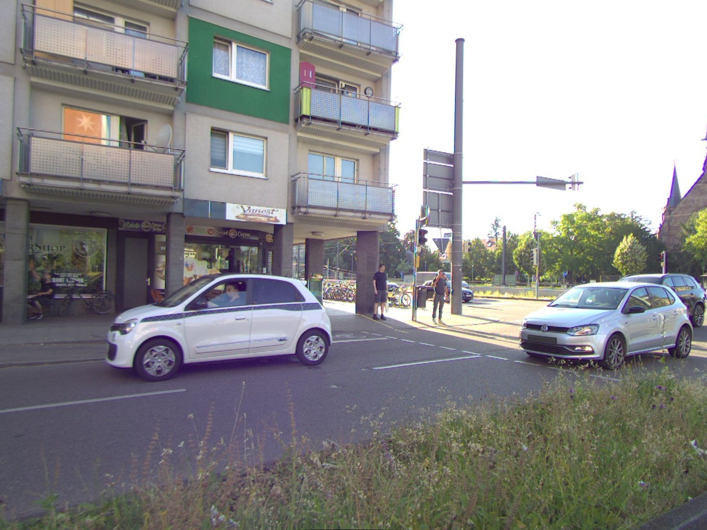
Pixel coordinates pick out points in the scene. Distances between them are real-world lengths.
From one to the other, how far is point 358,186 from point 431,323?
5.12m

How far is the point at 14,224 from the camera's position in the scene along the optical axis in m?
10.9

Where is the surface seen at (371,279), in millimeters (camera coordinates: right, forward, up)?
(633, 15296, -503)

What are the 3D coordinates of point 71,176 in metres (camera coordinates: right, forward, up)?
(-7.72, 11.83, 2.33)

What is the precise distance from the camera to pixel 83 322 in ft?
36.2

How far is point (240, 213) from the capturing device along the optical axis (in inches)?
542

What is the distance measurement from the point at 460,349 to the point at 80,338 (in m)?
8.06

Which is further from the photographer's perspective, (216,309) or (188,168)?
(188,168)

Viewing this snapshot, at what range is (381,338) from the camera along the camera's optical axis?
34.8ft

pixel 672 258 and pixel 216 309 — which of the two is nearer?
pixel 216 309

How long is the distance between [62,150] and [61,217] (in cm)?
384

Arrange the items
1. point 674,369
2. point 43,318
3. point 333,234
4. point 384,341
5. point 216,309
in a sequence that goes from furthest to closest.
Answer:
point 333,234 → point 43,318 → point 384,341 → point 674,369 → point 216,309

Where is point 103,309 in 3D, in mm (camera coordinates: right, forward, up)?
(-8132, 14046, -1393)

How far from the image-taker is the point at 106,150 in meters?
11.1

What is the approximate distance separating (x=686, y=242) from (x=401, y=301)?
71.2 metres

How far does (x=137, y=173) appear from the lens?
1136 centimetres

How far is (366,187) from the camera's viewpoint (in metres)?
15.2

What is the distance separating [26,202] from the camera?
40.2 feet

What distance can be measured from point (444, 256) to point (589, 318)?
38.9 feet

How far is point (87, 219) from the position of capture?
14073 millimetres

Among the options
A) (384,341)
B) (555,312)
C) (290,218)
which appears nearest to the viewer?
(555,312)

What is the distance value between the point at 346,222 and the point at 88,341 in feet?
30.0

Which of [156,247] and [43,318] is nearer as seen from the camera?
[43,318]
